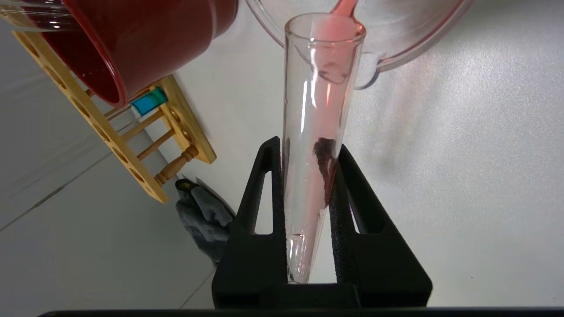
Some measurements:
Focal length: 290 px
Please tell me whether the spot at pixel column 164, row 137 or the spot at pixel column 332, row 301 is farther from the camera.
The spot at pixel column 164, row 137

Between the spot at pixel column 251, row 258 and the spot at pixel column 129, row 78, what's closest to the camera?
The spot at pixel column 251, row 258

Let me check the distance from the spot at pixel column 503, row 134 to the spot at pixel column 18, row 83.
52 cm

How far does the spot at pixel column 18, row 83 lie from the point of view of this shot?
37 cm

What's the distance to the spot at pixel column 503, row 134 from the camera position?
13 cm

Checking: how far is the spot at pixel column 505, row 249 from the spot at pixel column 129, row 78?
23 cm

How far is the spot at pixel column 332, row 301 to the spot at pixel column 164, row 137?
34 cm

